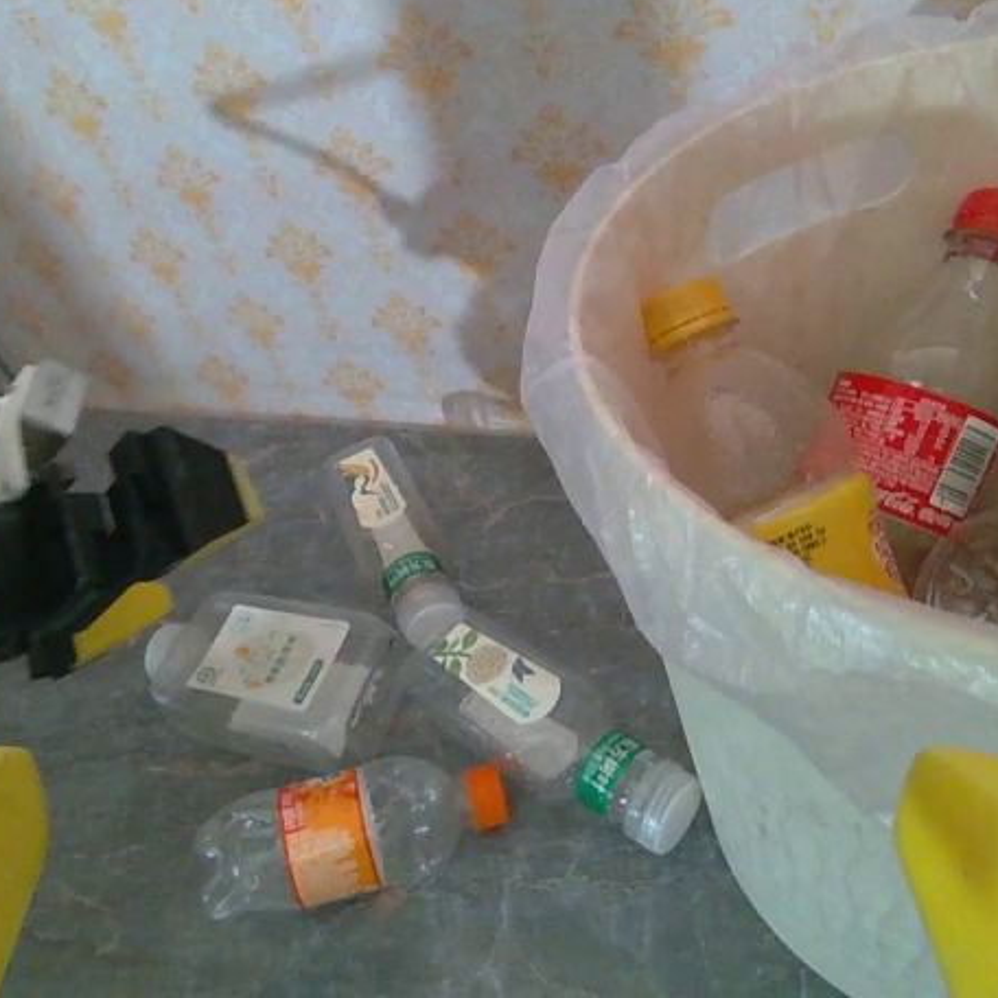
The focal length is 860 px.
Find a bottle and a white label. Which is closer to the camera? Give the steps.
Bottle: at (368, 828), depth ≈ 41.3 cm
White label: at (268, 657), depth ≈ 50.2 cm
Comparison: 41.3 < 50.2
Closer to the camera: bottle
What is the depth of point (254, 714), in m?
0.475
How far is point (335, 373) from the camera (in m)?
0.708
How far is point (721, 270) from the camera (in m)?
0.323
